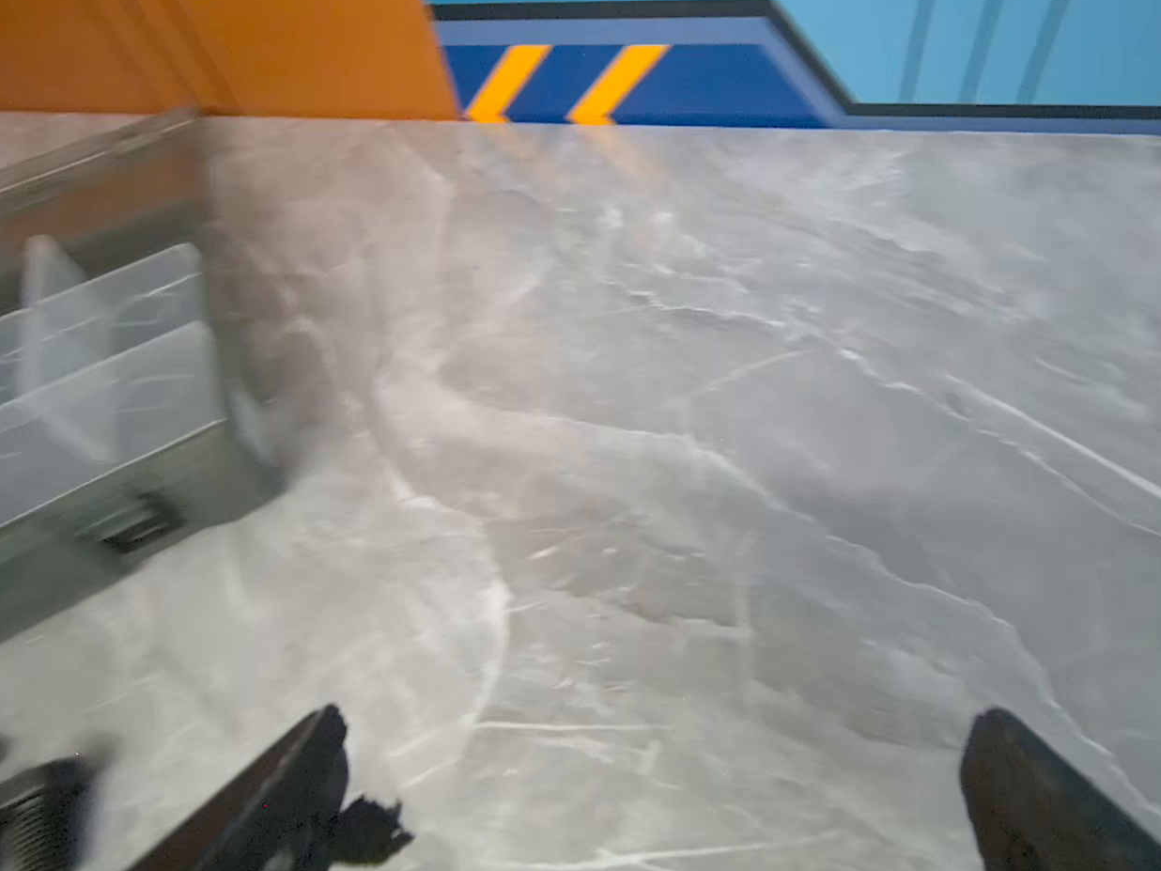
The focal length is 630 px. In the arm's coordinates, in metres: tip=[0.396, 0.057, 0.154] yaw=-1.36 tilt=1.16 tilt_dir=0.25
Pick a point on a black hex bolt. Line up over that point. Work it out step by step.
Black hex bolt: pixel (46, 792)
Going straight down, the gripper lands at: (688, 848)
Gap right in the image ≈ -0.217 m
Gap up in the image ≈ 0.016 m
Image right, in the arm's axes = (cos(yaw), sin(yaw)) = (cos(-1.36), sin(-1.36)) = (0.209, -0.978)
Image up, in the arm's axes = (-sin(yaw), cos(yaw)) = (0.978, 0.209)
Move = gap right × image right + gap up × image up = -0.217 × (0.209, -0.978) + 0.016 × (0.978, 0.209) = (-0.030, 0.216) m
Target = tip + move = (0.396, 0.057) + (-0.030, 0.216) = (0.366, 0.273) m
Length of the move = √((-0.030)² + 0.216²) = 0.218 m
Lined up before the move (within 0.02 m)? 0.218 ≥ 0.02, so no
